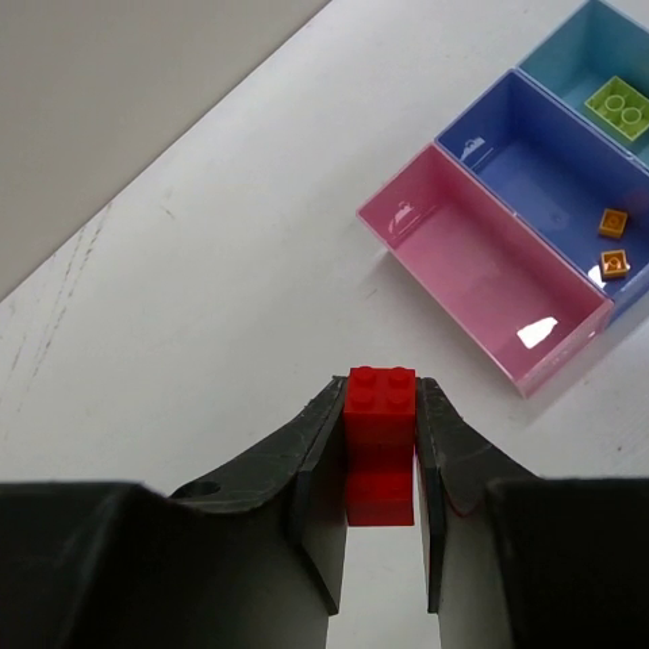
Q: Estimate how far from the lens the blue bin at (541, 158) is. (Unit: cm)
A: About 41.3 centimetres.
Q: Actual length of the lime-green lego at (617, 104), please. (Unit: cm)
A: About 4.6 centimetres.
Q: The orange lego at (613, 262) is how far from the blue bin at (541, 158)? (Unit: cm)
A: About 10.3 centimetres.
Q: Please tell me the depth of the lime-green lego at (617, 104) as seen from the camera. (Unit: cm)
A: About 39.0 centimetres.
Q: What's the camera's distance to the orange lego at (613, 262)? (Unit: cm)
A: About 37.4 centimetres.
